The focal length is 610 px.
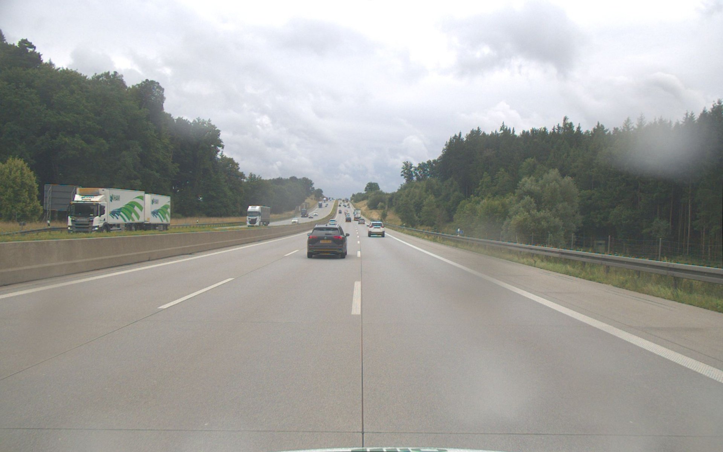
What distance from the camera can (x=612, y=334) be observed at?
345 inches

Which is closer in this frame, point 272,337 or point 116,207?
point 272,337

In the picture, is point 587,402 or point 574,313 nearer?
point 587,402

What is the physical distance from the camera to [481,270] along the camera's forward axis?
68.4 feet

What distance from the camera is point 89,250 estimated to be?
1911cm

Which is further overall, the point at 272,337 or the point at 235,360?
the point at 272,337

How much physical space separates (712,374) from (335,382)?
4038 millimetres

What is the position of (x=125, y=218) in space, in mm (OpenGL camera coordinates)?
(-20913, 335, -52622)

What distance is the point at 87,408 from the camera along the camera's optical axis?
16.7ft

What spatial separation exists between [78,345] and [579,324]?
284 inches

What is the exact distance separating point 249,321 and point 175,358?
8.31 ft

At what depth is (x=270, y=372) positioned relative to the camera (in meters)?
6.35

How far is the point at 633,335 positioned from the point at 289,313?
5466mm

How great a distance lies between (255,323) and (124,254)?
1441 cm

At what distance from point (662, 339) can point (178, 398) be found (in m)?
6.54

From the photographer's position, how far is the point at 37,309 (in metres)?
10.6

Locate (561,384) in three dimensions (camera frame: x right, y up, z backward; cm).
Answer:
(191, -152, -599)

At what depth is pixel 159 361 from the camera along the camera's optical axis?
671 cm

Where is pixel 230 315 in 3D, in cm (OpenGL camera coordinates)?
(-225, -146, -999)

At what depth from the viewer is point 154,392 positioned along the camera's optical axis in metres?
5.56

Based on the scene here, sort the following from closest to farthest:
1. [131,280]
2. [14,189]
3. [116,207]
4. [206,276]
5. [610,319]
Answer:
[610,319] < [131,280] < [206,276] < [116,207] < [14,189]

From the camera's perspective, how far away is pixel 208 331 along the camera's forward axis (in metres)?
8.65

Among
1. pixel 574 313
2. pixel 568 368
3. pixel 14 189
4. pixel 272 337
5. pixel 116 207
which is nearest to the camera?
pixel 568 368
